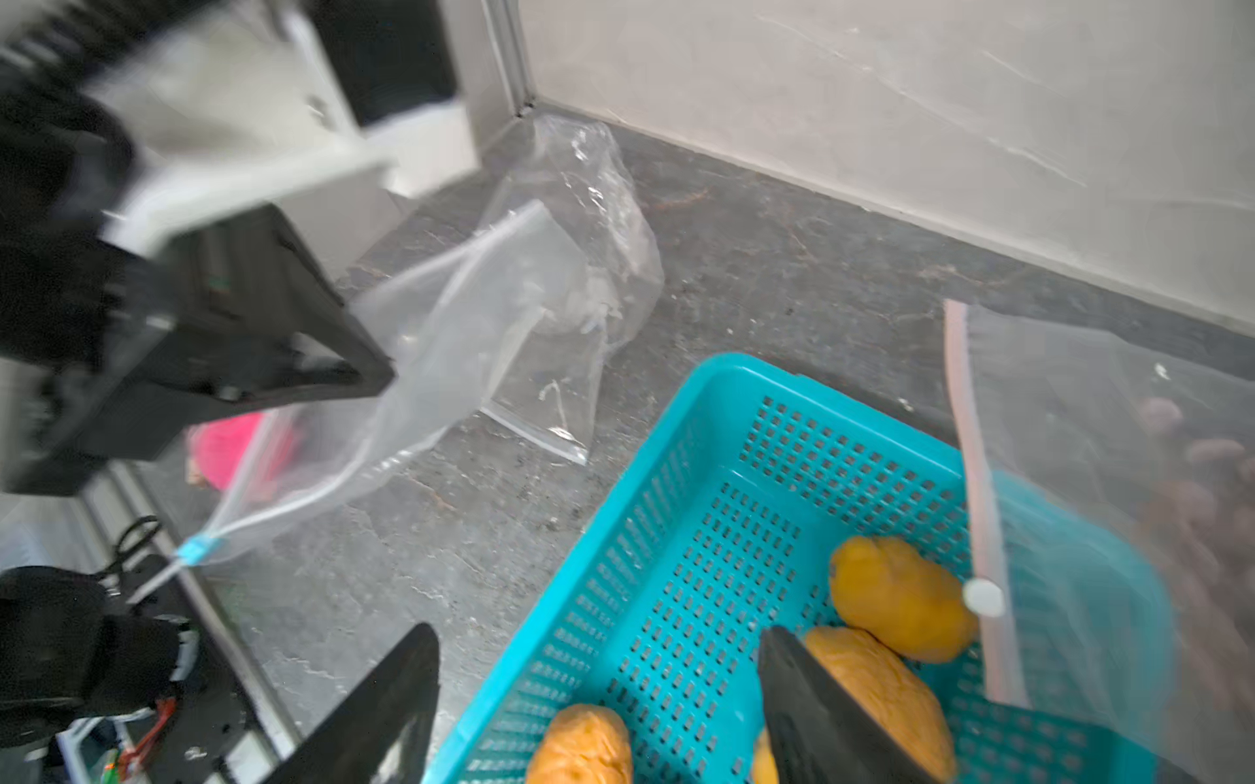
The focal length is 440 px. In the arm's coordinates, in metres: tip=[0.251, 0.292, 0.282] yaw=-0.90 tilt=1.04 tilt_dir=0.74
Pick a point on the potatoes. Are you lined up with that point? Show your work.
Potatoes: at (897, 597)
Going straight down, the gripper lands at: (652, 680)
Offset right in the picture ~ 0.154 m
Offset up in the picture ~ 0.039 m
Picture right, in the arm's axes = (cos(yaw), sin(yaw)) = (cos(-0.90), sin(-0.90)) = (0.622, -0.783)
Picture up, in the arm's axes = (-sin(yaw), cos(yaw)) = (0.783, 0.622)
Move = offset right * picture right + offset up * picture up = 0.154 * (0.622, -0.783) + 0.039 * (0.783, 0.622) = (0.126, -0.096) m
Goal = tip + move = (0.251, 0.292) + (0.126, -0.096) = (0.377, 0.196) m
Distance to move = sqrt(0.126**2 + (-0.096)**2) = 0.158 m
Lined up (within 0.02 m)? 0.158 >= 0.02, so no
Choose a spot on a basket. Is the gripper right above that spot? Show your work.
Basket: at (632, 489)
Going straight down, the gripper lands at: (652, 680)
Offset right in the picture ~ -0.004 m
Offset up in the picture ~ 0.094 m
Picture right, in the arm's axes = (cos(yaw), sin(yaw)) = (cos(-0.90), sin(-0.90)) = (0.622, -0.783)
Picture up, in the arm's axes = (-sin(yaw), cos(yaw)) = (0.783, 0.622)
Move = offset right * picture right + offset up * picture up = -0.004 * (0.622, -0.783) + 0.094 * (0.783, 0.622) = (0.071, 0.062) m
Goal = tip + move = (0.251, 0.292) + (0.071, 0.062) = (0.322, 0.354) m
Distance to move = sqrt(0.071**2 + 0.062**2) = 0.094 m
Lined up (within 0.02 m)? 0.094 >= 0.02, so no
